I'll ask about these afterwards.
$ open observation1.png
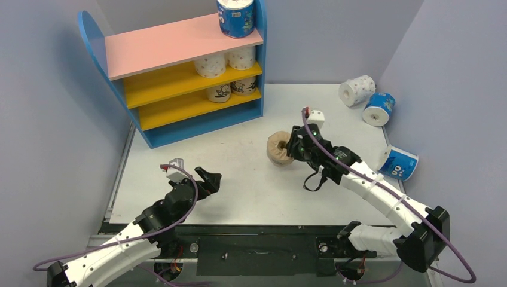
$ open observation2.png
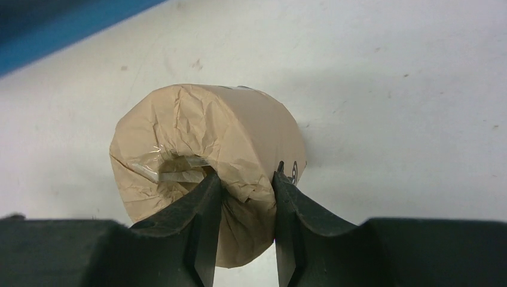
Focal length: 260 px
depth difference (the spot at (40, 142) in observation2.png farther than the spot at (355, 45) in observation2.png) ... 4.5 in
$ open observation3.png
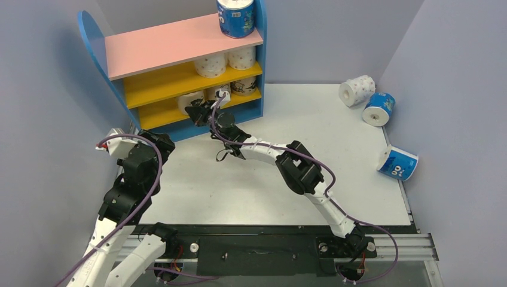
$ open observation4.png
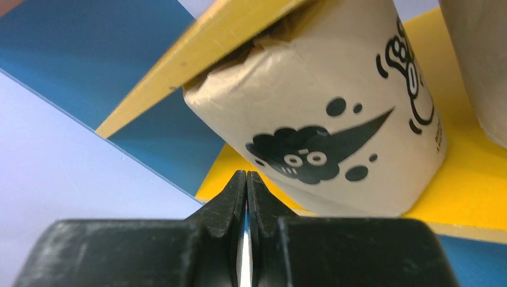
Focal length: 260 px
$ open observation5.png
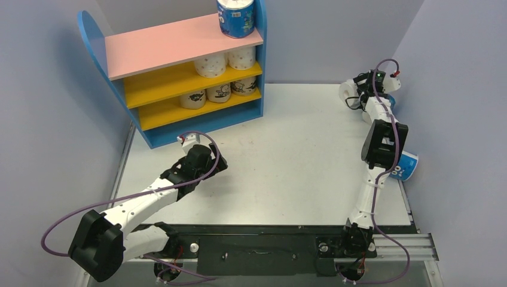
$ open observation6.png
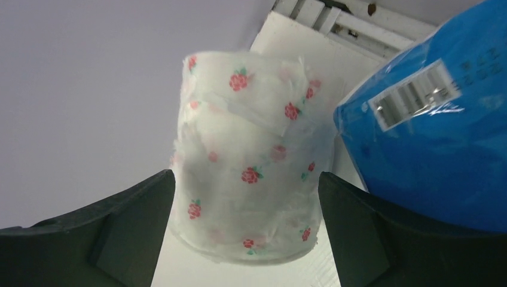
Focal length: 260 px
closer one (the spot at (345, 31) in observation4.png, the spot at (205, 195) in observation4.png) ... the spot at (345, 31) in observation4.png
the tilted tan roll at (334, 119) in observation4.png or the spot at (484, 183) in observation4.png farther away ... the spot at (484, 183) in observation4.png
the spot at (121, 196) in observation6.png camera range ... 3.9 in
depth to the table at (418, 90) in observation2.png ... 11.8 in
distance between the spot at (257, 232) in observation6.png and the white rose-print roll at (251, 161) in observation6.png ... 1.6 in
